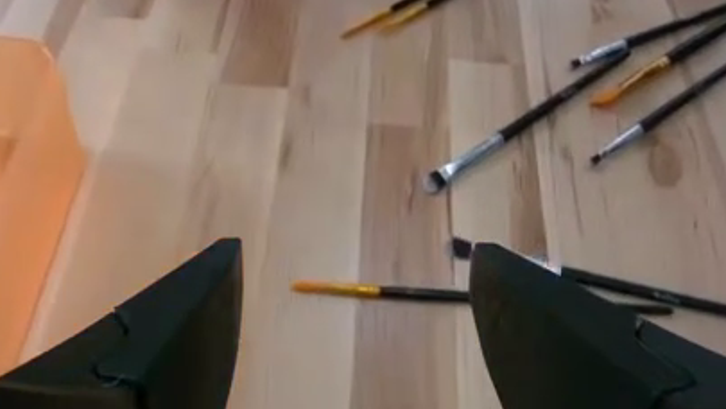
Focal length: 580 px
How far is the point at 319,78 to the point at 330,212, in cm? Estimated: 8.4 cm.
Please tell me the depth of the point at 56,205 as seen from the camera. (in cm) The depth is 25.4 cm.
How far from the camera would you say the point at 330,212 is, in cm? I'd estimate 28.2 cm.
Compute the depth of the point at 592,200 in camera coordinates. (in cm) Approximately 29.8 cm.
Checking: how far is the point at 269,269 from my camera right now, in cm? It's 26.5 cm away.
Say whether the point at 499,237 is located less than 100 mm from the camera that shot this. no
